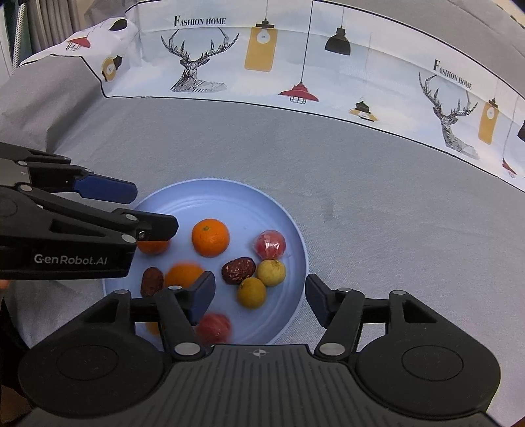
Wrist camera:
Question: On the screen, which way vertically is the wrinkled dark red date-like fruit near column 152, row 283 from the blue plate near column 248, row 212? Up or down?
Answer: down

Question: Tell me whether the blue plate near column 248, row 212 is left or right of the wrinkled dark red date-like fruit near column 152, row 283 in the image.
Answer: right

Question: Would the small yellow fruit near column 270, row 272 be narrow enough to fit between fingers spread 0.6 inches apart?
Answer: no

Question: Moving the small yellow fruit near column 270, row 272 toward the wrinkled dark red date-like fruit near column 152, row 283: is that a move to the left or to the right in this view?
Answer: left

